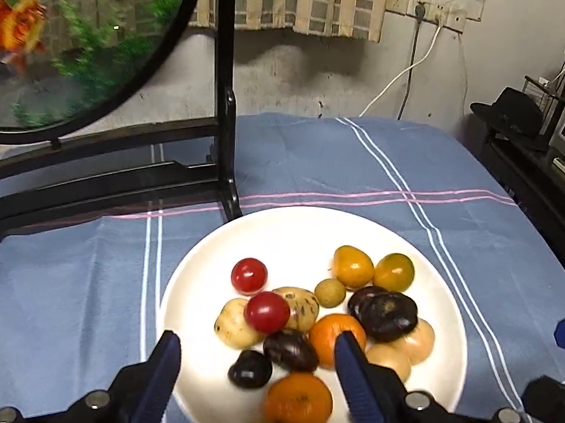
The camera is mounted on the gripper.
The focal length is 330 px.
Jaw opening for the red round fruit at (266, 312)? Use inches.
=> 1.2 in wide.
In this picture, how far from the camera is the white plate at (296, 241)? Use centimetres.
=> Roughly 32.3 cm.
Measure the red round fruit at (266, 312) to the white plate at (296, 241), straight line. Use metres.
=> Somewhere around 0.121 m.
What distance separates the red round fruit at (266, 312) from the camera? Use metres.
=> I'd estimate 0.218 m.
